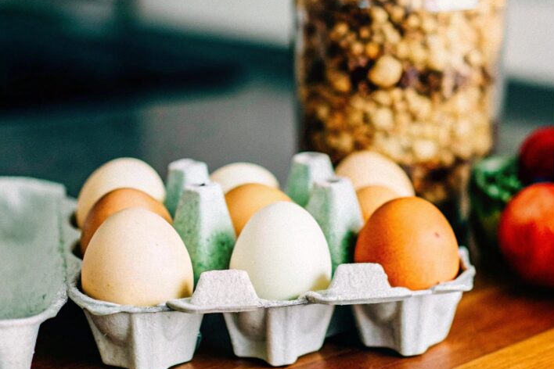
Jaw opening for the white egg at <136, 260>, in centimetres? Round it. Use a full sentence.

To fit around the white egg at <136, 260>, the fingers should spread 5 centimetres.

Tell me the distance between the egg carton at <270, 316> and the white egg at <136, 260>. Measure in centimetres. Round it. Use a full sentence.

The straight-line distance between the egg carton at <270, 316> and the white egg at <136, 260> is 6 centimetres.

